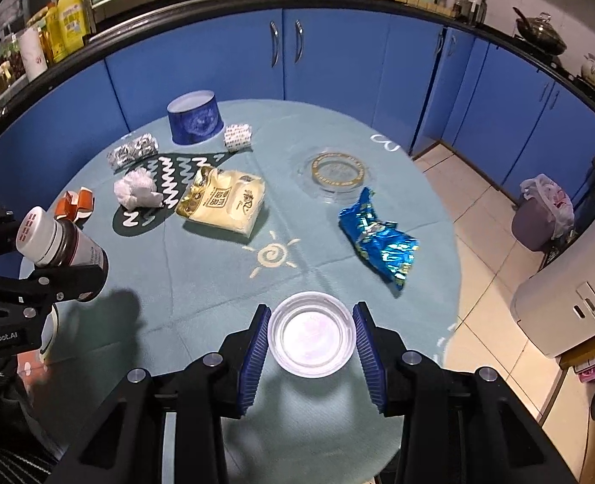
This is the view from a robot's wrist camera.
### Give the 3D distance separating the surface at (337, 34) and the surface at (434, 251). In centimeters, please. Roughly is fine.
61 centimetres

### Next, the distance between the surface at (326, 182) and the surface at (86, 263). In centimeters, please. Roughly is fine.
23 centimetres

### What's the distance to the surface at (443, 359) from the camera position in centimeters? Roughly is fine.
16 centimetres

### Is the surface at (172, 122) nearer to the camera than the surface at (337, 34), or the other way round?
the surface at (172, 122)

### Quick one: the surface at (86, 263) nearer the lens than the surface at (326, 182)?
yes

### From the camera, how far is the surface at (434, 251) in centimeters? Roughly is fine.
22 centimetres

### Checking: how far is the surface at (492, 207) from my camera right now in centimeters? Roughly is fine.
107 centimetres

